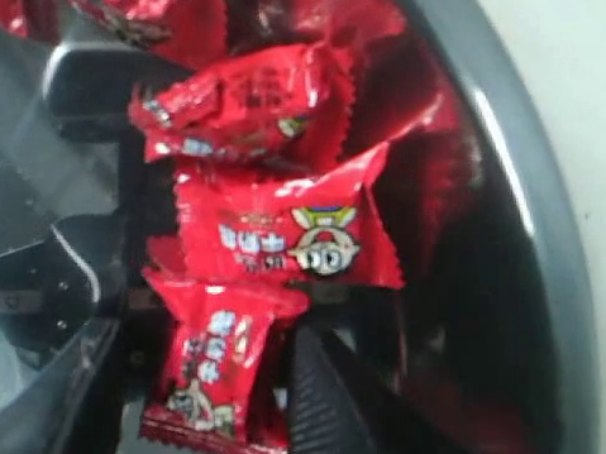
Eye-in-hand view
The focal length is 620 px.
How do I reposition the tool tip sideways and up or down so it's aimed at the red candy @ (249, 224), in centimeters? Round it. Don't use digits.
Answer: One centimetre to the right, three centimetres up
